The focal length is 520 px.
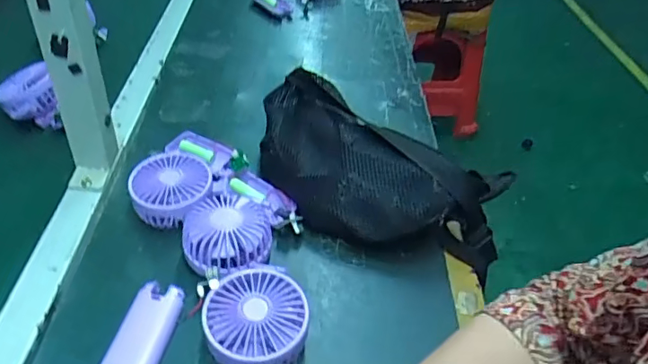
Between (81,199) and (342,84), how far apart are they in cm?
40.1

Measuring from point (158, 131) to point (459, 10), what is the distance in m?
1.363

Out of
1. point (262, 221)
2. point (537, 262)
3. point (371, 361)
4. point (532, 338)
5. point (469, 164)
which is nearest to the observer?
point (532, 338)

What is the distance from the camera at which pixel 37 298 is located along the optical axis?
1.515 feet

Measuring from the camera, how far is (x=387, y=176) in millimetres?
526

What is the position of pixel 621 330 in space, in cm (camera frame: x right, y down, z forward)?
(16.8, 8.4, 31.4)

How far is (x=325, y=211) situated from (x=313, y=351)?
145 millimetres

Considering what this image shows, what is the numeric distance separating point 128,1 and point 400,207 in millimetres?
1232

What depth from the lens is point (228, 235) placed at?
0.489 m

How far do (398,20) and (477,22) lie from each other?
0.979m

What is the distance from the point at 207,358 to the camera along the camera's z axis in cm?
44.3

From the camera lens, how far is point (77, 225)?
532mm

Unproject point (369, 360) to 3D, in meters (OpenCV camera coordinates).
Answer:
(0.038, 0.155, 0.460)

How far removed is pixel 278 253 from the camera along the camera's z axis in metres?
0.550

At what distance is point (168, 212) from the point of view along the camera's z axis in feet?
1.710

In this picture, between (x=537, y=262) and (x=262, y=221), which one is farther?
(x=537, y=262)

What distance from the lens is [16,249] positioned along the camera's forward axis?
3.464ft

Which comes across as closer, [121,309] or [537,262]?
[121,309]

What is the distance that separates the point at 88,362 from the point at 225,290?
13.7cm

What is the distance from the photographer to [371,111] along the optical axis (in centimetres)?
73.9

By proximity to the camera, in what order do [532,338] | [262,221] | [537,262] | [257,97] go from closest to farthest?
1. [532,338]
2. [262,221]
3. [257,97]
4. [537,262]

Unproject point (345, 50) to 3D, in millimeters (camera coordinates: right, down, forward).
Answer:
(36, -226, 883)

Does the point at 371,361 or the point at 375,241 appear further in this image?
the point at 375,241
